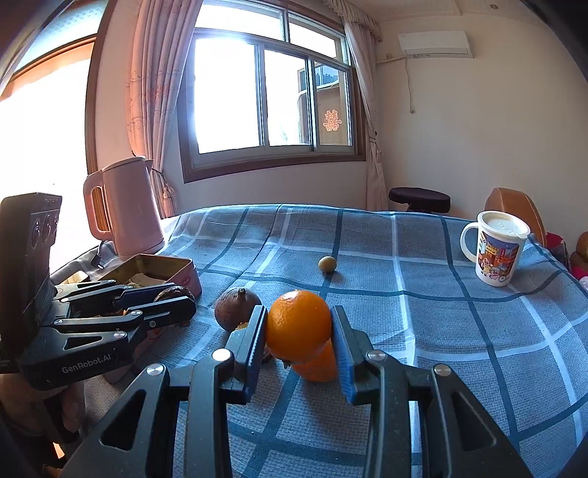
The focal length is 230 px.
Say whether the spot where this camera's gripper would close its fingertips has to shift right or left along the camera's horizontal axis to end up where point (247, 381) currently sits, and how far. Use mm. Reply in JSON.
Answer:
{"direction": "left", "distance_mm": 19}

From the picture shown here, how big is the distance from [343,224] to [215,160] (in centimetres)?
114.5

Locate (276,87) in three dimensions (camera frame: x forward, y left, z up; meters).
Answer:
(1.397, 0.153, 1.283)

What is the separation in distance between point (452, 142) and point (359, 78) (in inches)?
45.12

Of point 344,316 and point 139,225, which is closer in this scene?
point 344,316

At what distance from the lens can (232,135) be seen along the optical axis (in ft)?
4.317

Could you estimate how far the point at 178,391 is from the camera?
0.200 ft

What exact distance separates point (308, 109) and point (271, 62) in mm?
541

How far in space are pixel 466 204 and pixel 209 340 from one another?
2.486m

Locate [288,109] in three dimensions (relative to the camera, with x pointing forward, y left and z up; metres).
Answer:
(1.547, 0.065, 1.158)

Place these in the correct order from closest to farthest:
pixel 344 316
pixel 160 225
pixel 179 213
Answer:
pixel 344 316 < pixel 160 225 < pixel 179 213

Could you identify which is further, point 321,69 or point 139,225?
point 321,69

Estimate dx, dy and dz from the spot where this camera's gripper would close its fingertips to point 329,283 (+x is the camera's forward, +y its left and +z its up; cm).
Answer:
(18.3, -4.5, -0.6)

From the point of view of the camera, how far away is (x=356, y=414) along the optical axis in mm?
136

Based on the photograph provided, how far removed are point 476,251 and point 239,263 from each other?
0.425 m

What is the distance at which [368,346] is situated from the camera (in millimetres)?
84

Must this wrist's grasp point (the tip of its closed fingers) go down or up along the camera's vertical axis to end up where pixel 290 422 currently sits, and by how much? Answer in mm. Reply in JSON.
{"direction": "down", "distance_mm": 90}

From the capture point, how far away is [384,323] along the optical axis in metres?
0.228

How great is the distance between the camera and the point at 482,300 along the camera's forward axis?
0.760 ft

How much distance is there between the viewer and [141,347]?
191 mm

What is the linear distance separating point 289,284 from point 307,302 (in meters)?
0.200

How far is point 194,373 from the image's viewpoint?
0.211ft

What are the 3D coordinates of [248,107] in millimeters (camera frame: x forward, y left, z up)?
(1316, 333, 1015)

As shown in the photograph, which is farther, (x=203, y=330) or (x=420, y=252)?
(x=420, y=252)

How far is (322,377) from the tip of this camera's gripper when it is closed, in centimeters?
6.9

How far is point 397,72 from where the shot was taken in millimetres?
1712

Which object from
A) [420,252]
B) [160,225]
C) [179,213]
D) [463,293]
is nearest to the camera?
[463,293]
